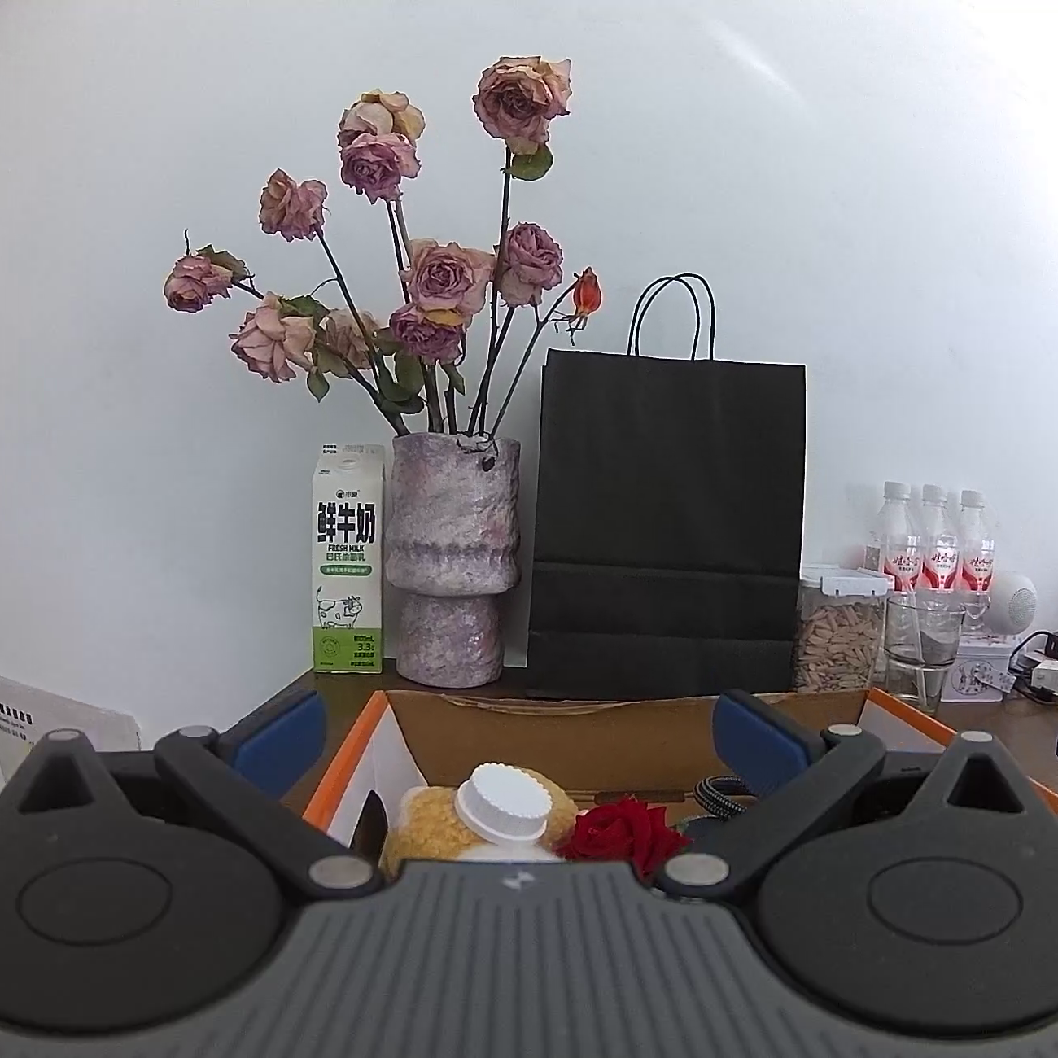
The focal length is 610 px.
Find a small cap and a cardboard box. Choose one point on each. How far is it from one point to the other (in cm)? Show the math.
Small cap: at (500, 802), depth: about 23.0 cm
Cardboard box: at (351, 472), depth: about 58.6 cm
Offset across the image: about 23.7 cm
Depth offset = 58.6 - 23.0 = 35.6 cm
Straight-line distance = sqrt(offset across the image^2 + depth offset^2) = sqrt(23.7^2 + 35.6^2) = 42.8 cm
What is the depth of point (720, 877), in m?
0.058
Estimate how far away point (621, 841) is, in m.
0.237
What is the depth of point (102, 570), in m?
0.722
